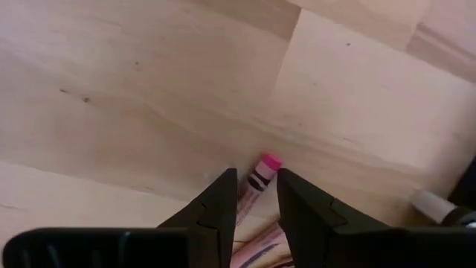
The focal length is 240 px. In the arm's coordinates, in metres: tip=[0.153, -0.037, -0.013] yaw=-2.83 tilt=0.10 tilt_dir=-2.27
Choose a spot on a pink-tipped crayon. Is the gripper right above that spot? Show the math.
Pink-tipped crayon: pixel (259, 175)
Where the gripper would land: (259, 176)
Offset right in the picture ≈ -0.001 m
Offset up in the picture ≈ 0.001 m
Picture right, in the arm's axes = (cos(yaw), sin(yaw)) = (cos(-2.83), sin(-2.83)) = (-0.952, -0.307)
Picture up, in the arm's axes = (-sin(yaw), cos(yaw)) = (0.307, -0.952)
Move = offset right * picture right + offset up * picture up = -0.001 * (-0.952, -0.307) + 0.001 * (0.307, -0.952) = (0.001, -0.001) m
New position = tip + move = (0.153, -0.037) + (0.001, -0.001) = (0.154, -0.038) m
Length of the move = sqrt(0.001^2 + (-0.001)^2) = 0.001 m
Lined up (within 0.02 m)? 0.001 < 0.02, so yes
